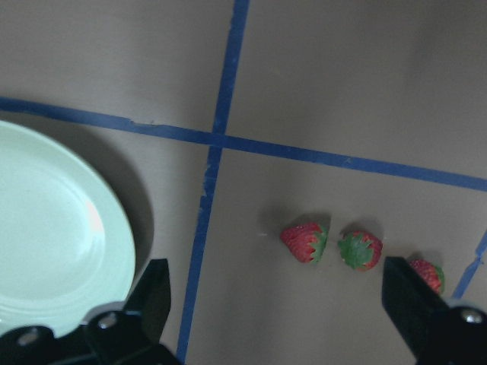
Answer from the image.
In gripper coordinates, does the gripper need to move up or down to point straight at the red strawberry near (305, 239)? Go down.
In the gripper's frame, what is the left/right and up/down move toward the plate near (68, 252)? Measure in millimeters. Go 160 mm to the left and 45 mm down.
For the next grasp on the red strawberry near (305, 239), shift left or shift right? Hmm, right.
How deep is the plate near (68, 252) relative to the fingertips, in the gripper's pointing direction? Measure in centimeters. Approximately 11.7 cm.
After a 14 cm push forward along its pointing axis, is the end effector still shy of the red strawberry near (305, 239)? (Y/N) N.
